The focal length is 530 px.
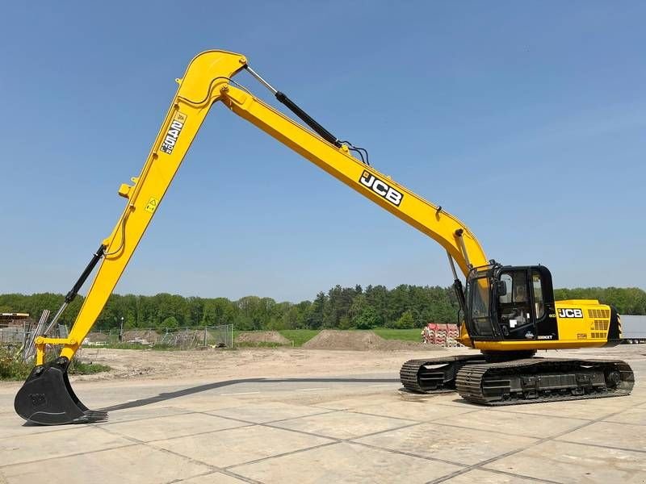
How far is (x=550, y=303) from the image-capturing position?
11883mm

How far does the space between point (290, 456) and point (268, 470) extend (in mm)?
667

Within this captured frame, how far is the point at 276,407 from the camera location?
11.1 m

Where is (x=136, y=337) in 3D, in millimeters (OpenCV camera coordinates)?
(-22249, 11389, 63375)

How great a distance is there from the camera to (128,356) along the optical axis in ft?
104

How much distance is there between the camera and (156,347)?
41062mm

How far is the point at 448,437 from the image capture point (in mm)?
7879

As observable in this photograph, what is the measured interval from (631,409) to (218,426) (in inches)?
314

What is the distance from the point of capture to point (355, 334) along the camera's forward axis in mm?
46938

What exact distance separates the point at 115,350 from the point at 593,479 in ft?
124

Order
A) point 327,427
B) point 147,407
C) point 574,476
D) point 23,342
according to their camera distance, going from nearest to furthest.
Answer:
1. point 574,476
2. point 327,427
3. point 147,407
4. point 23,342

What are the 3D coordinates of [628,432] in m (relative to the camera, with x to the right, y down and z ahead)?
(4.68, 2.93, 8.16)

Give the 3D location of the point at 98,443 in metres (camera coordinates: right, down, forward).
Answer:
(-3.26, 2.93, 7.75)

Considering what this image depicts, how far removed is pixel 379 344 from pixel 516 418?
116 feet

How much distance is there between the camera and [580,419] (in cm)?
938

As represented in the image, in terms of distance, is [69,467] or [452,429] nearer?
[69,467]

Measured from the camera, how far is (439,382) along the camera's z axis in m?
13.3

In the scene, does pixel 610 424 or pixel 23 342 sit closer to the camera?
pixel 610 424

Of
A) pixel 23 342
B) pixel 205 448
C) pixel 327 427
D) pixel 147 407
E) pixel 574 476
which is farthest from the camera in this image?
pixel 23 342

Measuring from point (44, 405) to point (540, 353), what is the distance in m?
35.8

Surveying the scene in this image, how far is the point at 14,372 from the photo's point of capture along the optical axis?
1914 cm

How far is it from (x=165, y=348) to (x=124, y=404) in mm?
29365

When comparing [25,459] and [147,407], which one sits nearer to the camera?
[25,459]
